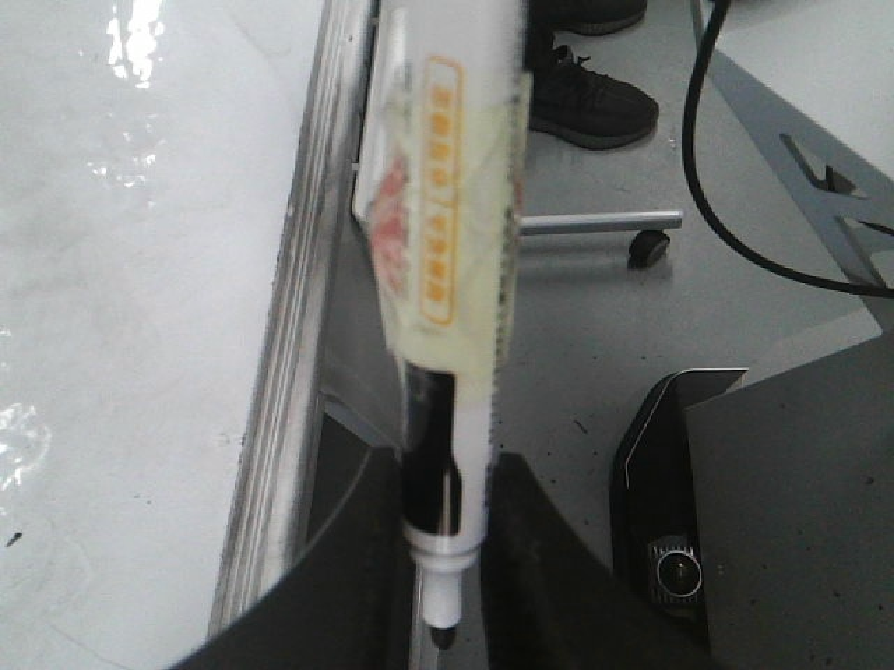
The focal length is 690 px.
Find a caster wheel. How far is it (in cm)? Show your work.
Pixel: (643, 250)
Edges: (629, 250), (665, 250)
Span in the image = 665 − 629 = 36 px
Physical span ≈ 5.6 cm
Distance = focal length × physical span / span in the image = 690 × 5.6 / 36 = 107.3 cm
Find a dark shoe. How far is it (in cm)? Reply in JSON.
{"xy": [587, 91], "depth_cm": 120.8}
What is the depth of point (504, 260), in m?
0.089
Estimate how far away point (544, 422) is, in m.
1.039
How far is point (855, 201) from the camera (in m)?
0.378
